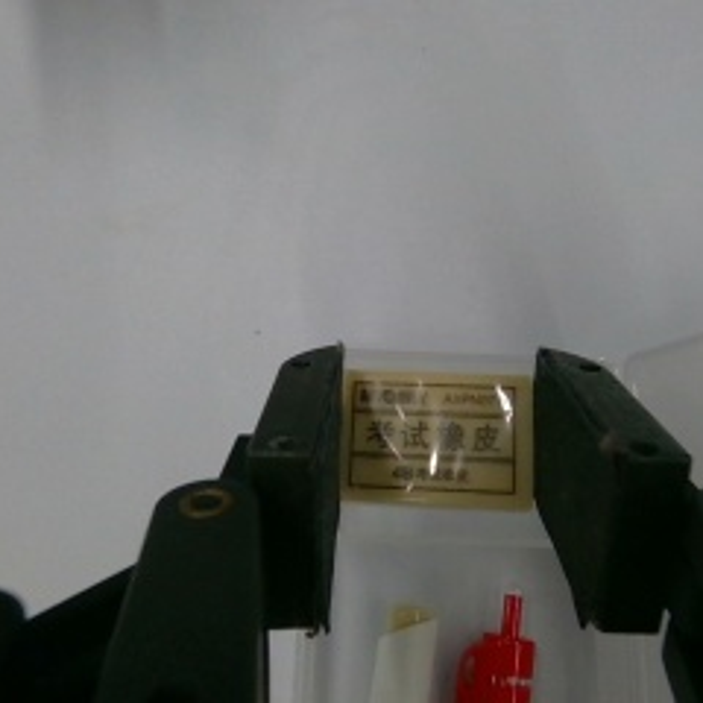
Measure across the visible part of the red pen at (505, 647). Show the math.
True size ≈ 1.4 cm
Edge pixels: (470, 647), (534, 647)
Apparent size = 534 - 470 = 64 px
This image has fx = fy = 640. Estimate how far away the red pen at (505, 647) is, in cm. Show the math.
Distance = focal length × true size / apparent size = 640 × 1.4 / 64 = 14.0 cm
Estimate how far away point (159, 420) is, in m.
0.164
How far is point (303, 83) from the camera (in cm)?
19.6
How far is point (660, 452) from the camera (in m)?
0.071
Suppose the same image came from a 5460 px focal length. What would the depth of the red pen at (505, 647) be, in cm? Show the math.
Distance = focal length × true size / apparent size = 5460 × 1.4 / 64 = 119.4 cm
